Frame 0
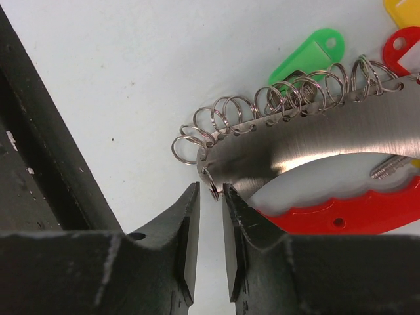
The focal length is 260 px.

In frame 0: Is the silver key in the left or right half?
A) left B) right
B
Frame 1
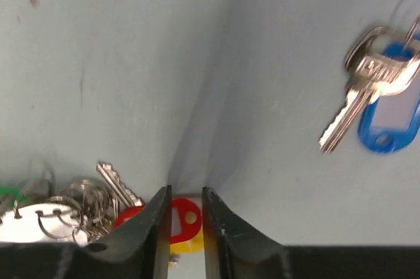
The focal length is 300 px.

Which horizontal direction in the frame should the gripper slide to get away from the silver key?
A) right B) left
A
